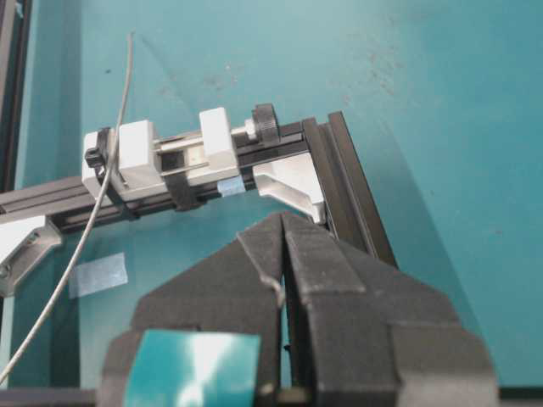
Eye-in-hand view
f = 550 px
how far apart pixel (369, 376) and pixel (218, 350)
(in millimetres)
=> 19mm
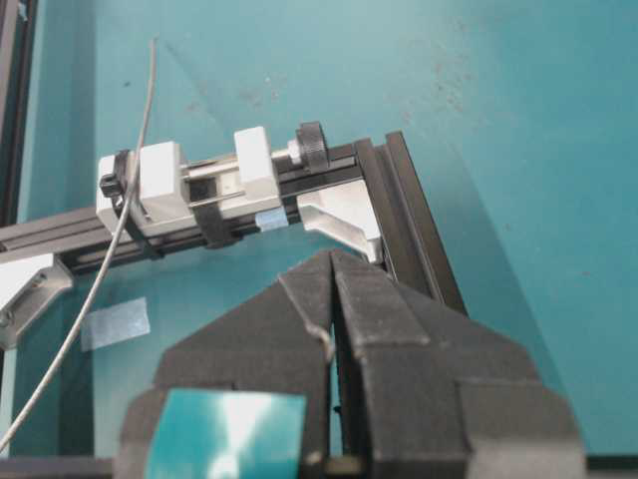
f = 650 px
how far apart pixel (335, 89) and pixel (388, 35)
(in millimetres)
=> 48mm
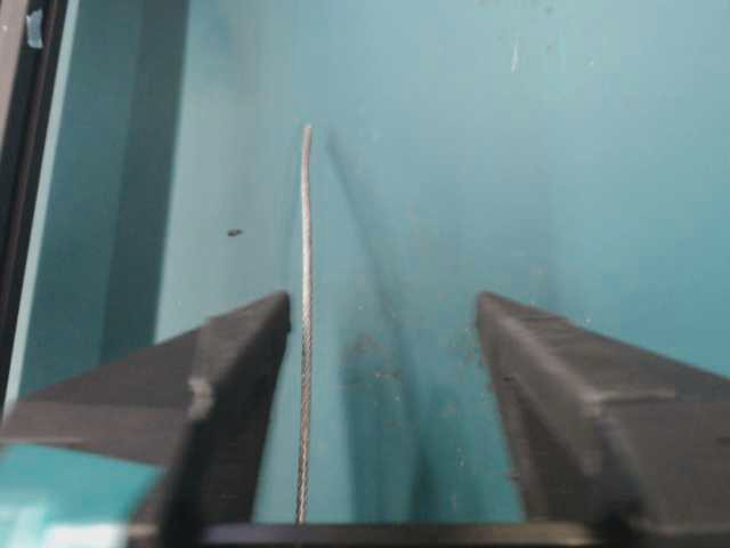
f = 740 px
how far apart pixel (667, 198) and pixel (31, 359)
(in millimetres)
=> 176mm
